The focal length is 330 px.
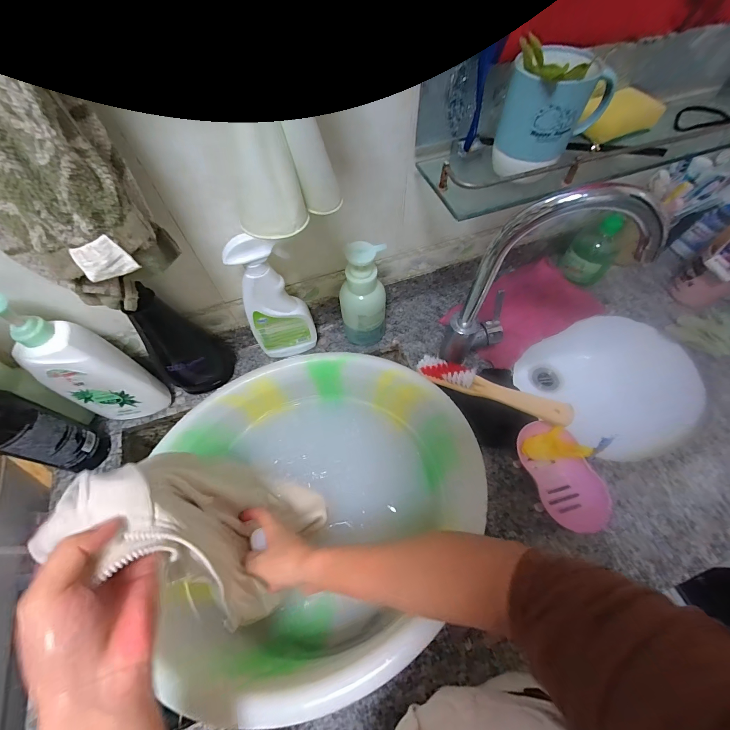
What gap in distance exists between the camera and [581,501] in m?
0.47

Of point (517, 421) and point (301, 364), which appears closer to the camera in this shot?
point (517, 421)

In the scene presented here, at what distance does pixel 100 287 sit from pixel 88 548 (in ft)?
0.79

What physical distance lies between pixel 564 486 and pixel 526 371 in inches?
13.86

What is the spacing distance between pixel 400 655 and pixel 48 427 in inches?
20.00

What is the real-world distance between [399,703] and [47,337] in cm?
59.8

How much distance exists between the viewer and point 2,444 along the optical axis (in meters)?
0.40

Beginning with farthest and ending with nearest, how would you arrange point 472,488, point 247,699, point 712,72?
point 712,72
point 472,488
point 247,699

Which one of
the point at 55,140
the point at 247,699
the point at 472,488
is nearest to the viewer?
the point at 55,140

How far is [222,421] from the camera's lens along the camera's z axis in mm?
564

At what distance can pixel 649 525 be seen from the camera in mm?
470

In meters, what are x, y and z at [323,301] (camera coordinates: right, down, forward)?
(-0.075, -0.114, 0.599)

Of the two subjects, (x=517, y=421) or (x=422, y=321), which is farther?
(x=422, y=321)

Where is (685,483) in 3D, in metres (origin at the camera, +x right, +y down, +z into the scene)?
(0.477, 0.176, 0.495)

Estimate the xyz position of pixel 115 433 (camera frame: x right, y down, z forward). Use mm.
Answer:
(-415, 113, 554)

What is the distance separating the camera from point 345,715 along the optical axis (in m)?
0.38

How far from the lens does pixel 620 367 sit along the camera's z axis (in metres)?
0.68

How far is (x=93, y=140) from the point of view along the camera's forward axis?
0.25 meters

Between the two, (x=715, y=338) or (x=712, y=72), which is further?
(x=715, y=338)

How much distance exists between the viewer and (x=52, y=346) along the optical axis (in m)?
0.40

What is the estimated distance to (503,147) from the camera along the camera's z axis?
37.5cm

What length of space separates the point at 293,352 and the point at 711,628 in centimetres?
55.6

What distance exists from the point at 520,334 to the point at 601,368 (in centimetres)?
23.9
